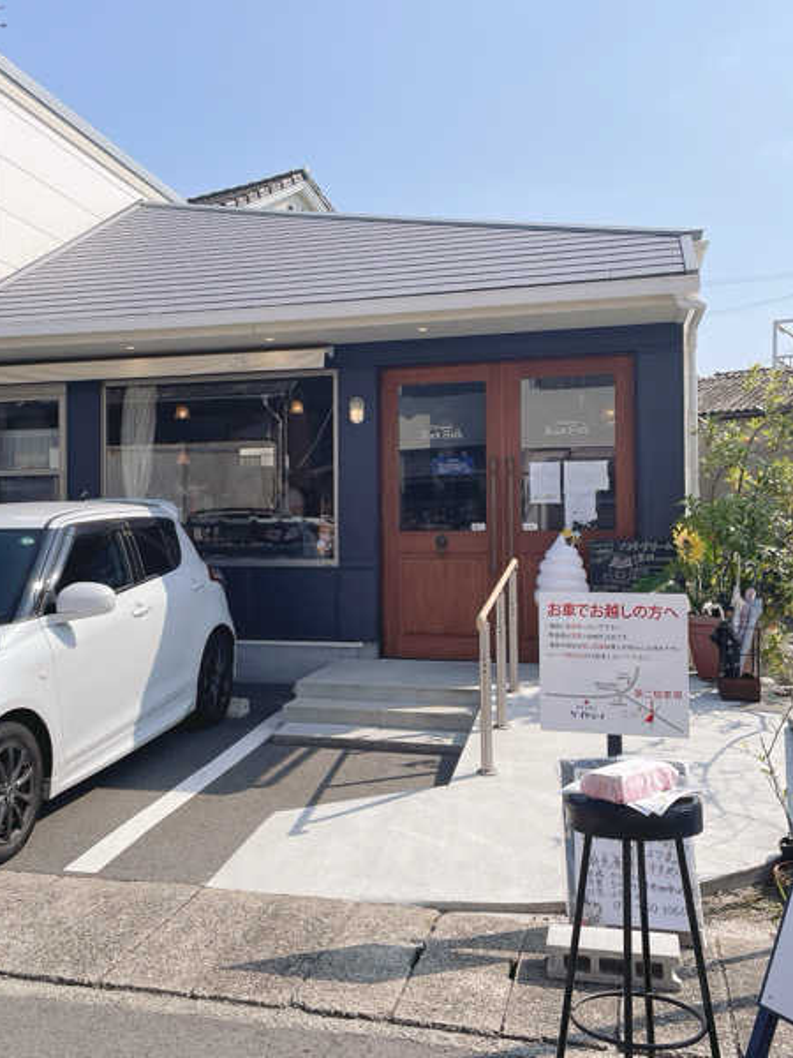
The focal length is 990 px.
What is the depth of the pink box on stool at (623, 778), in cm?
262.5
